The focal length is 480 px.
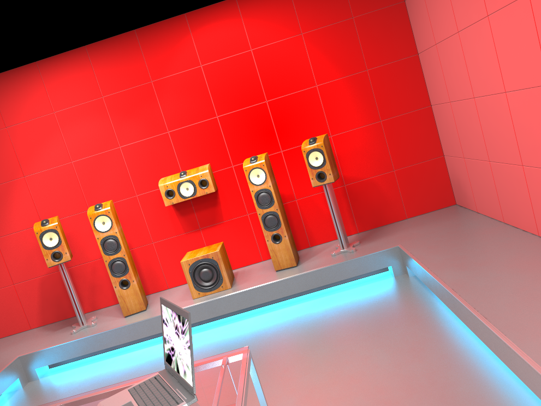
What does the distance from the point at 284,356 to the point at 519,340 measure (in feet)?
5.09

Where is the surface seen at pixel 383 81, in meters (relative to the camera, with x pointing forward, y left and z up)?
(4.62, -1.08, 1.16)

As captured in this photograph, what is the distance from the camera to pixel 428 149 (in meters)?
4.71

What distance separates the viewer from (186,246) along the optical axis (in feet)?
15.9

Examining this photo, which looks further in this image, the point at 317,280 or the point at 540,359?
the point at 317,280

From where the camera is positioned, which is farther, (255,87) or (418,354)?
(255,87)

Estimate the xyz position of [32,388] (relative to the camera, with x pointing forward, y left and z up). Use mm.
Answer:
(4067, 2002, -1557)

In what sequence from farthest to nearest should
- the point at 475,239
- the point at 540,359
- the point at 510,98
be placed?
the point at 475,239 > the point at 510,98 > the point at 540,359

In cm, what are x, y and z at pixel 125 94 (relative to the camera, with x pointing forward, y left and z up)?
(465, 139, 104)

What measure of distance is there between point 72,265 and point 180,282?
1.10 m

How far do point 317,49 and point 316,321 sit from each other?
2.52 meters

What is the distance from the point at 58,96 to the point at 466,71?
3657mm

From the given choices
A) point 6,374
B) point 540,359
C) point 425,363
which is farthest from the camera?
point 6,374

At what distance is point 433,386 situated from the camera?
8.00 feet

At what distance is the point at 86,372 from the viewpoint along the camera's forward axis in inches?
160

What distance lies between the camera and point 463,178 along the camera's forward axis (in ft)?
14.4

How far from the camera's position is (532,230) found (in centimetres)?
337

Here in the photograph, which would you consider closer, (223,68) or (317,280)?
(317,280)

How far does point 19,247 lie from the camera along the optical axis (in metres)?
4.87

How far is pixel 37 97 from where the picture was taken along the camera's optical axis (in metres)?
4.66

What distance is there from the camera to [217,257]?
4241 mm

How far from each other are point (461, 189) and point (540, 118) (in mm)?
1720

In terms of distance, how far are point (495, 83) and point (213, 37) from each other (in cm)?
255
